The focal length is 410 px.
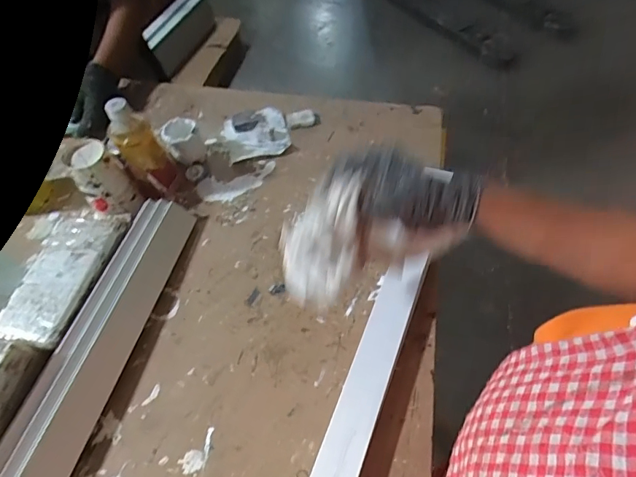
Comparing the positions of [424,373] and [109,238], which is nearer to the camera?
[424,373]

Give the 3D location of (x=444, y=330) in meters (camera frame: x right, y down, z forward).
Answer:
(0.508, 0.366, 1.630)

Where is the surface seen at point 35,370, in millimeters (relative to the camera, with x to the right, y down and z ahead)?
(-355, 167, 548)

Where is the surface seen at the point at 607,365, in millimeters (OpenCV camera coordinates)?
(139, 61, 190)

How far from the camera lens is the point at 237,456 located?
1.686ft

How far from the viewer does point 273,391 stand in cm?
55.2

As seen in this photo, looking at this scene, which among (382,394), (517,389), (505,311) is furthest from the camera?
(505,311)

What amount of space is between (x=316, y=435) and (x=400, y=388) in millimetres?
122

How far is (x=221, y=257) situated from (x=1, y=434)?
1.120ft

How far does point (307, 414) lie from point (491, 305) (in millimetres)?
1296

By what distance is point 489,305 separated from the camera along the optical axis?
1.616 m

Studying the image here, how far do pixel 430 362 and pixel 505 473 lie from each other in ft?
1.215

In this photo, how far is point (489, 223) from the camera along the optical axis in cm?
40.6

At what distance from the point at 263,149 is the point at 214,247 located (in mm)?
231

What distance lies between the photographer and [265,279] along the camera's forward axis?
65.1 cm

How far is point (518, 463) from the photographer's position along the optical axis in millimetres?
191

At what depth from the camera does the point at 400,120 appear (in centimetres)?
90.2

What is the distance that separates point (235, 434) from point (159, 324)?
202 mm

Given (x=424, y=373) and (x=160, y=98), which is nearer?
(x=424, y=373)

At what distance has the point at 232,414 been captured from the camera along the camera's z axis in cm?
54.3

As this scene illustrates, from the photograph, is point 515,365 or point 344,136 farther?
point 344,136

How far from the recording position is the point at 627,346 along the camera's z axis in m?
0.186

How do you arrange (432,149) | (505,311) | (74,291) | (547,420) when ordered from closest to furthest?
(547,420) < (74,291) < (432,149) < (505,311)
